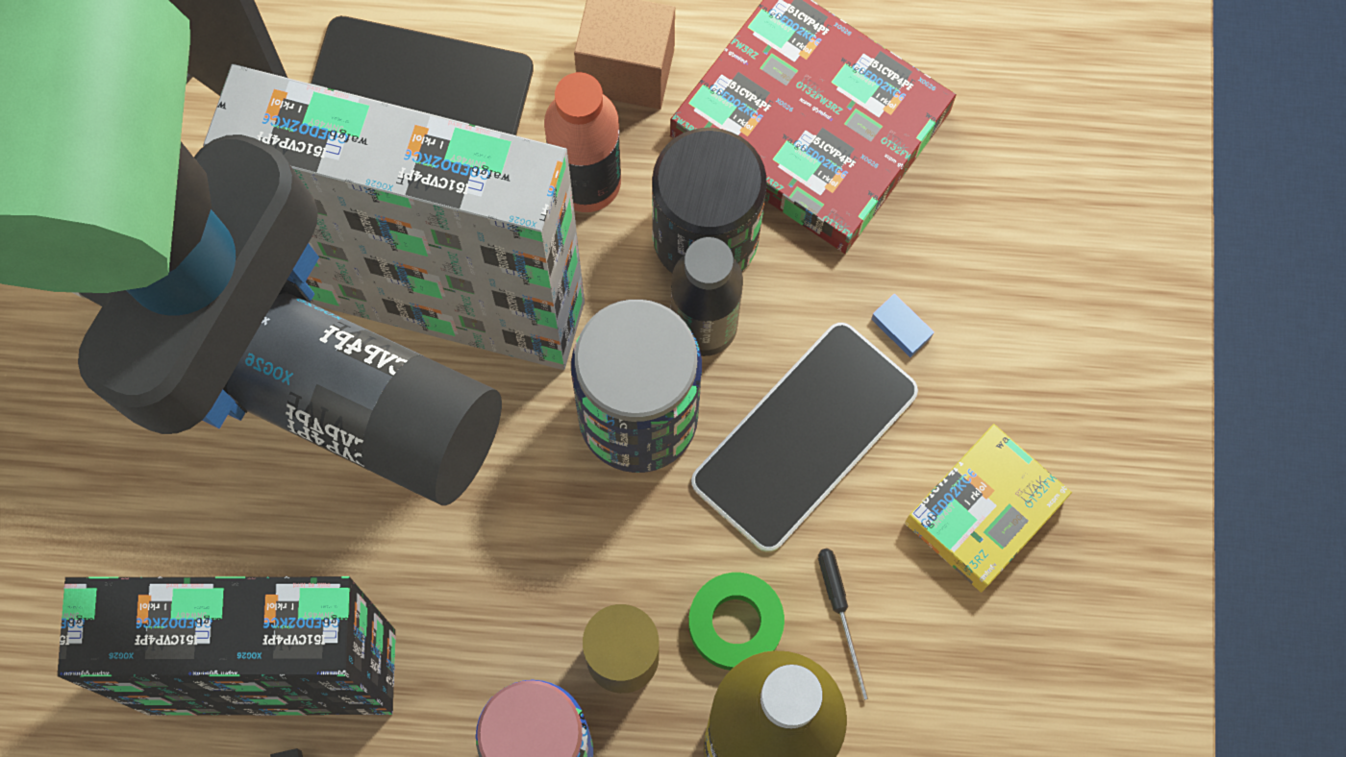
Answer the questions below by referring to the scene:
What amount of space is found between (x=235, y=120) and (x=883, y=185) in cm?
46.2

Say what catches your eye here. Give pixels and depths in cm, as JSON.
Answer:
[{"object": "phone", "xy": [804, 436], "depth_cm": 133.2}]

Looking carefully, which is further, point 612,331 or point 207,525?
point 207,525

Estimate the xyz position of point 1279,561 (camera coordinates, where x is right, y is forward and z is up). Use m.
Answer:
(0.606, 1.984, -0.183)

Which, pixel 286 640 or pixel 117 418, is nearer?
pixel 286 640

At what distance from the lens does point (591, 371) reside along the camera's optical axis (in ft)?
3.94

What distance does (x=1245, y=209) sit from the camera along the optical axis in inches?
82.06

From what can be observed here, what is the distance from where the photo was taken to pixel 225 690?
1.16 m

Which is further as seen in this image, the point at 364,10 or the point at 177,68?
the point at 364,10

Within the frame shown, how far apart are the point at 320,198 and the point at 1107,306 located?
55.5 centimetres

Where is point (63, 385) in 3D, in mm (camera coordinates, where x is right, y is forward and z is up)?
(-413, 1346, -5)

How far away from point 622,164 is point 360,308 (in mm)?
211

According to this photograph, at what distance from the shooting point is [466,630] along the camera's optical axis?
1.30 metres

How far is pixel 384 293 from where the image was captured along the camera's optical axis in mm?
1286

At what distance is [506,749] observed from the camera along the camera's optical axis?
1.15 meters

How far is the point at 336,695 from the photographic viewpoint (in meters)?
1.18

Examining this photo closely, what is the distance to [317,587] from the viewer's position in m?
1.11

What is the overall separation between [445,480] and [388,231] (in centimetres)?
27.9
